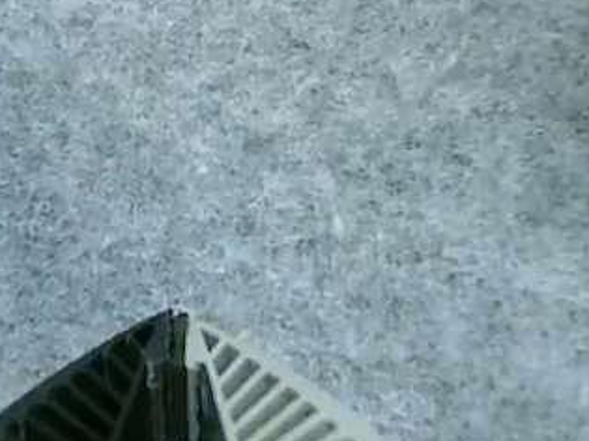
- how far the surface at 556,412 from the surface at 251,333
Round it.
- 5 cm
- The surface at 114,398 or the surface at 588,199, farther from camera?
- the surface at 588,199
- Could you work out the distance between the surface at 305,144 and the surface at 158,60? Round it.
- 3 cm
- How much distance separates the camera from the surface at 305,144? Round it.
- 13 cm
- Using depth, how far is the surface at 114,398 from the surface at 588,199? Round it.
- 8 cm
